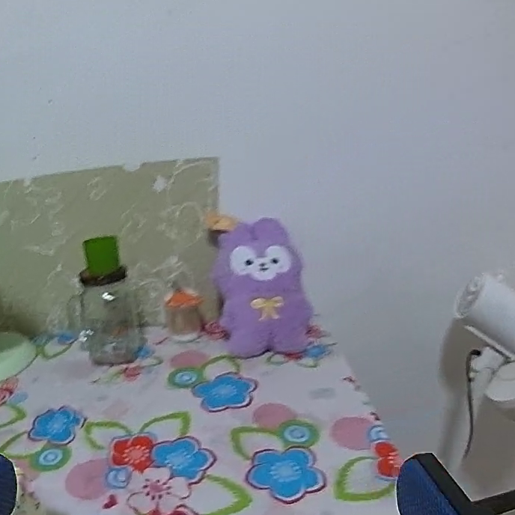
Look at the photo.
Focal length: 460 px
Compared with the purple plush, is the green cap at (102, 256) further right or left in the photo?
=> Left
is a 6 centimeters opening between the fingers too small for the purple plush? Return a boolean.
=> True
